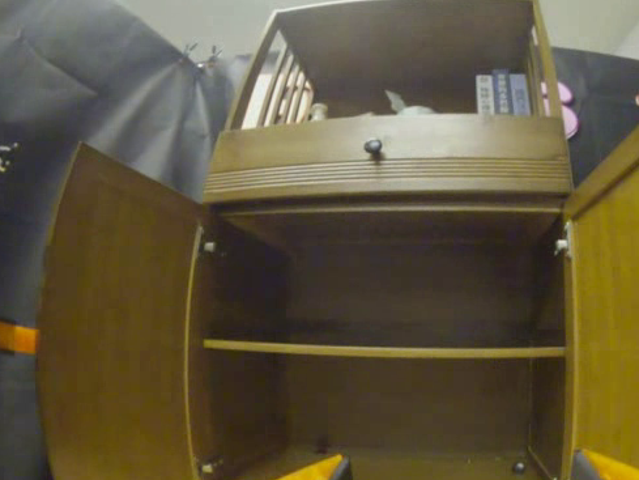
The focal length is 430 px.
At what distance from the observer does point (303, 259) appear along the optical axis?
2.323 ft

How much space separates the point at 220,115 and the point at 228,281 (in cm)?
56.4

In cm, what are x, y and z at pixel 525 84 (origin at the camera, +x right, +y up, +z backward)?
(33.0, 32.0, -61.6)

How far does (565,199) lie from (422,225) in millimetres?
193

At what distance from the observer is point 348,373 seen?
0.668 meters

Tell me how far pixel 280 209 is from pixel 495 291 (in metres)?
0.358

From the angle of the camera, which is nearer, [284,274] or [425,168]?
[425,168]

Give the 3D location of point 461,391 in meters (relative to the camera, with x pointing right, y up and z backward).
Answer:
(0.219, -0.278, -0.599)

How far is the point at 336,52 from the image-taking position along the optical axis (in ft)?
2.673

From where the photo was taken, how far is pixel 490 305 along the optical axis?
60.0 cm

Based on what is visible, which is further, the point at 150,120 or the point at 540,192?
the point at 150,120

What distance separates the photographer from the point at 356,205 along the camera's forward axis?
0.511 metres

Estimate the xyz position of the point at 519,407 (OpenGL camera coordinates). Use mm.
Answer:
(308, -306, -560)

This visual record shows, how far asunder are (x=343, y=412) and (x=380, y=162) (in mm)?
459

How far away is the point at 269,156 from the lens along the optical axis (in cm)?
57.1

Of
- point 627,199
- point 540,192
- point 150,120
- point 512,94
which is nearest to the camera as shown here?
point 627,199

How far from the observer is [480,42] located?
2.273 feet

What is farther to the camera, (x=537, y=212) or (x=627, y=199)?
(x=537, y=212)

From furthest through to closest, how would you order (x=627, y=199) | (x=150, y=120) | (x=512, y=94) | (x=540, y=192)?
(x=150, y=120) > (x=512, y=94) > (x=540, y=192) > (x=627, y=199)

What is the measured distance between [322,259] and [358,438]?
34.8cm

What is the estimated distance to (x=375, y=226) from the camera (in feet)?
1.887

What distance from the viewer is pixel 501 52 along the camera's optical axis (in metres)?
0.701

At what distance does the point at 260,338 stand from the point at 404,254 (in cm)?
27.6
